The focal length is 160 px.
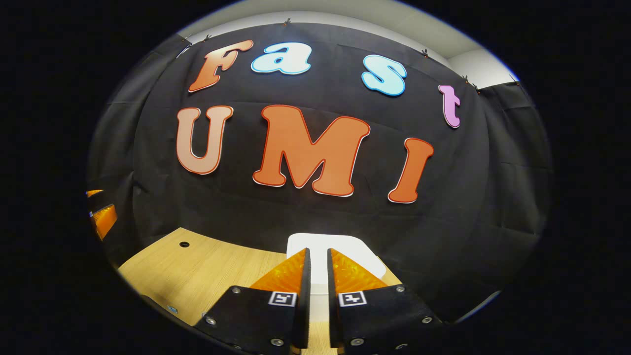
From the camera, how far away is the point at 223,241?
63.1 centimetres

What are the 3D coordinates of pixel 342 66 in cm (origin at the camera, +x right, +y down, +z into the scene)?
(10.0, -49.9, 44.4)

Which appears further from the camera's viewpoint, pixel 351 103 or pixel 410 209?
pixel 410 209

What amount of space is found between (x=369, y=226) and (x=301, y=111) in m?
0.579

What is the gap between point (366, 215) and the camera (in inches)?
23.81

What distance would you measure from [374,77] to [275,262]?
101.9cm

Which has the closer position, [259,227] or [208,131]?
[208,131]

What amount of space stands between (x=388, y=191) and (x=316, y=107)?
45.0cm

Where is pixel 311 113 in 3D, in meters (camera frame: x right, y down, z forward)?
(-0.017, -0.262, 0.485)

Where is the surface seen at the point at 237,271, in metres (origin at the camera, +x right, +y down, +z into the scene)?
(-0.338, 0.438, 0.512)

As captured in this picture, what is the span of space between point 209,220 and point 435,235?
40.84 inches

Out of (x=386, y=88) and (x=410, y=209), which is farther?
(x=410, y=209)

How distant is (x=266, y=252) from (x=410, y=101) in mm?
1048

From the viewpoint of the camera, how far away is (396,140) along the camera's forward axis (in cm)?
52.7

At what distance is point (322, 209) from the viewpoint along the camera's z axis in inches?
23.03

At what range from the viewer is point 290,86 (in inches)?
18.00

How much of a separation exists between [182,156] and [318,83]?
0.644 m

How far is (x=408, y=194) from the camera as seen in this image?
1.930 ft

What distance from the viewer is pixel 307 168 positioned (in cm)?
52.9

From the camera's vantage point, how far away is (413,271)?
1.783ft

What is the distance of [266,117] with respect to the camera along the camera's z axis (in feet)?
1.552
